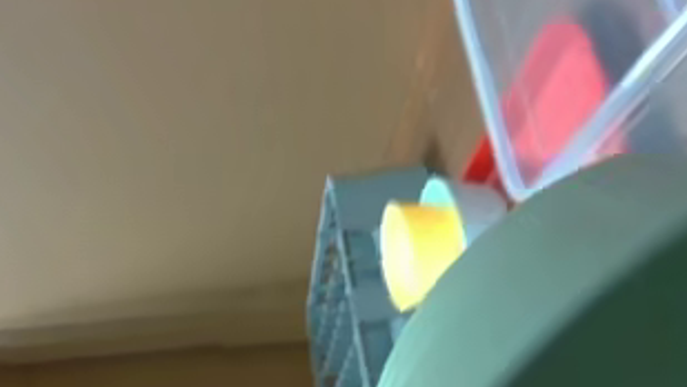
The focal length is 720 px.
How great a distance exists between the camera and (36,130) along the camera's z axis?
2.413 ft

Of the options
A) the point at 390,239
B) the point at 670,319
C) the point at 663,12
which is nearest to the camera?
the point at 670,319

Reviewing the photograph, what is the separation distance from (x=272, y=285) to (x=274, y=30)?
0.589 metres

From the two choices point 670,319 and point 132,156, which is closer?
point 670,319

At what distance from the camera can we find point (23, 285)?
3.397 feet

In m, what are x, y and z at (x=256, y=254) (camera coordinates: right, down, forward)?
(-0.128, 0.092, 1.071)

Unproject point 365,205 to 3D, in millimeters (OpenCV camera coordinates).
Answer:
(22, 13, 718)

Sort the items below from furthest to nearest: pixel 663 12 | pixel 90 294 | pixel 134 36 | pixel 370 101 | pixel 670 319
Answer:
1. pixel 90 294
2. pixel 370 101
3. pixel 134 36
4. pixel 663 12
5. pixel 670 319

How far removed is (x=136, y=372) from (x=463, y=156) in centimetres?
77.3

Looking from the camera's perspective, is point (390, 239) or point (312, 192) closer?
point (390, 239)

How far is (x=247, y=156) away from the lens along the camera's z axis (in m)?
0.845

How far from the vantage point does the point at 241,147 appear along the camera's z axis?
82.9 cm

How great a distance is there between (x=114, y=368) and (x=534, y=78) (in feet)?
3.476

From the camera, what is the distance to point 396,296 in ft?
1.733

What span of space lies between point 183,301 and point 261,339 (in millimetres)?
145

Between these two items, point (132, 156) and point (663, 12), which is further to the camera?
point (132, 156)

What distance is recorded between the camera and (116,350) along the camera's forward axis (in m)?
1.188

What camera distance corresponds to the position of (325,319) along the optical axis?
1008 millimetres

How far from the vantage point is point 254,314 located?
119.8 cm

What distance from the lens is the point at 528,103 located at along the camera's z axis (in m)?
0.272

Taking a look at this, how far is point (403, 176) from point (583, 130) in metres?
0.515

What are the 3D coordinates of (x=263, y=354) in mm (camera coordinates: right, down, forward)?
(-134, 272, 1198)

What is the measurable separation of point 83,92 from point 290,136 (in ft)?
0.738
